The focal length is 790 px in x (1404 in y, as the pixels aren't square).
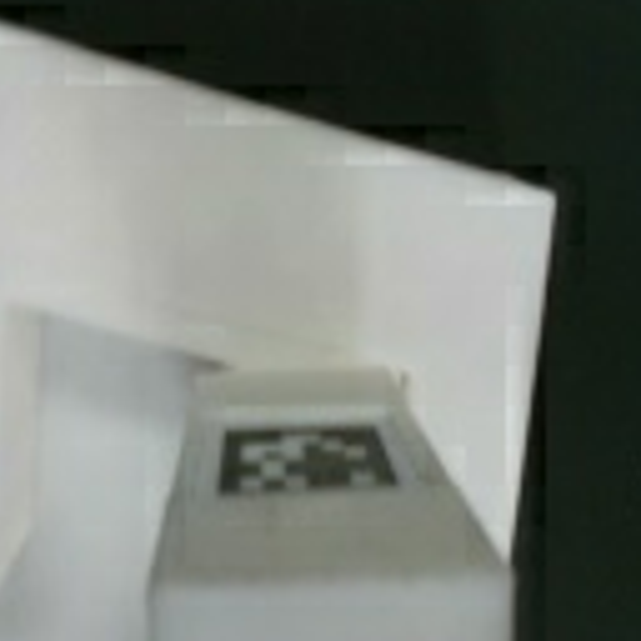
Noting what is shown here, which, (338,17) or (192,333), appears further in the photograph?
(338,17)

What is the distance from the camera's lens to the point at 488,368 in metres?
0.136

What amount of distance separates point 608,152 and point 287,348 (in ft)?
0.235

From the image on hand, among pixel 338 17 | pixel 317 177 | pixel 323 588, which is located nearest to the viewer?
pixel 323 588

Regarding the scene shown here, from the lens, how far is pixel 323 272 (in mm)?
133

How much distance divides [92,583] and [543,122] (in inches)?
4.18

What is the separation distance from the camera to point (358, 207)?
132 mm

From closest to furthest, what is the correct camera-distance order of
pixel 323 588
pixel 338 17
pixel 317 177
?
1. pixel 323 588
2. pixel 317 177
3. pixel 338 17

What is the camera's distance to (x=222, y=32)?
0.156 m

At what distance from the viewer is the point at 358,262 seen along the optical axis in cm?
13.3

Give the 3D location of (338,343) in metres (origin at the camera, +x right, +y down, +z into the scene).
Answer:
(0.003, 0.002, 0.134)

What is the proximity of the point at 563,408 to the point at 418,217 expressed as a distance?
0.168ft

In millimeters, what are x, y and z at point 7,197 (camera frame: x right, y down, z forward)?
(-52, -11, 129)

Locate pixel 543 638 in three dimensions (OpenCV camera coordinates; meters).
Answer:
(0.047, 0.038, 0.170)

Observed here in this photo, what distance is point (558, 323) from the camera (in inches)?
6.48

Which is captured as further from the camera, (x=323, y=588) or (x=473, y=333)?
(x=473, y=333)

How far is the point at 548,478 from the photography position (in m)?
0.167

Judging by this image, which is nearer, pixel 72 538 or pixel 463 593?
pixel 463 593

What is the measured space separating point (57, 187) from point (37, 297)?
1.1 cm

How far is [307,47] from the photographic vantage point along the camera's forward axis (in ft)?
0.517

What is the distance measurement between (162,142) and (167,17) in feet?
0.103

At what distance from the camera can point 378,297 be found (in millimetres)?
134

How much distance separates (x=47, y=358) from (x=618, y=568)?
121mm
